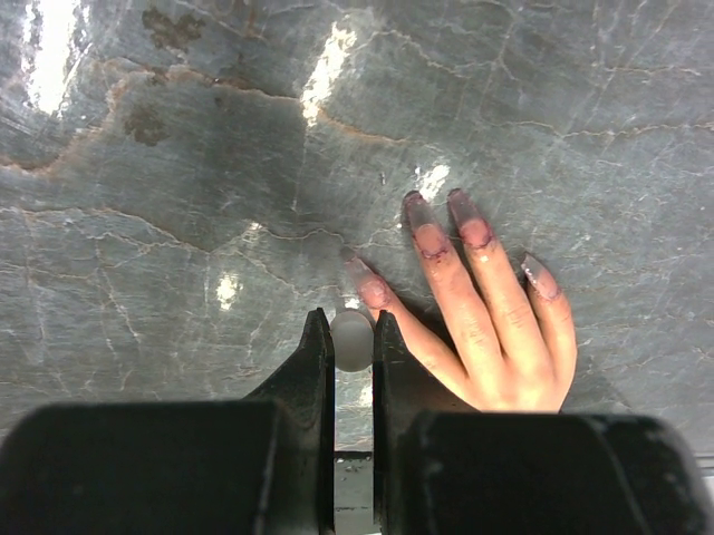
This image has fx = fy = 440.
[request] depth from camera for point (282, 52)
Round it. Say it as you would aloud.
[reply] Five inches.
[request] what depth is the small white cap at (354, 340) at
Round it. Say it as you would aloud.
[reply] Five inches.
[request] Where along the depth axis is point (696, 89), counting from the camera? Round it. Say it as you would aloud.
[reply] Six inches.
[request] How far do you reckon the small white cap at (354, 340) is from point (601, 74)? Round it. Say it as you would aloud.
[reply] Five inches.
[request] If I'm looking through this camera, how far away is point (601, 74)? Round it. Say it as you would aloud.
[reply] Six inches.
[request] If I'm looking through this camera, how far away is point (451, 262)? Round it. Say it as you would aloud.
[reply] Six inches.
